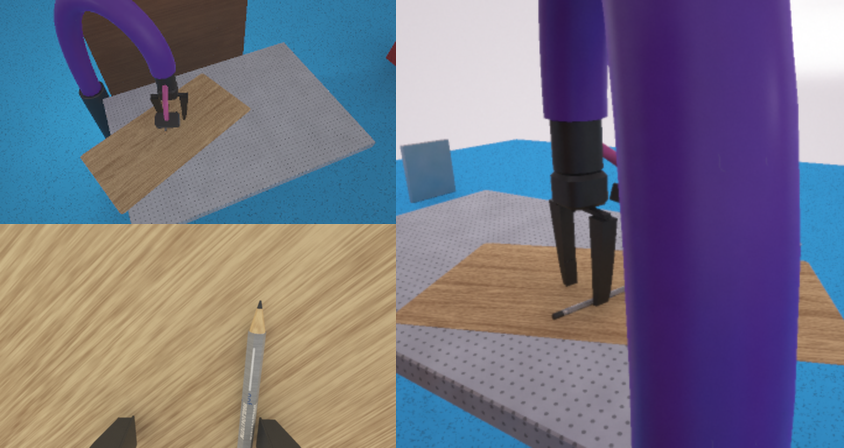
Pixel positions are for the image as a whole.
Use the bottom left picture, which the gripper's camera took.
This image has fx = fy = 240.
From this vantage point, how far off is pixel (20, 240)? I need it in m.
The camera is 0.090 m from pixel (20, 240).

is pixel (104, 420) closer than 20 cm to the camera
Yes.

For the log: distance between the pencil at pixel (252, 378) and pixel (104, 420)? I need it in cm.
Estimated: 7.4 cm.

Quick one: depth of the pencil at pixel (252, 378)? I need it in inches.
3.9 in, roughly.

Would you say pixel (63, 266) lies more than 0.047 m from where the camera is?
Yes.

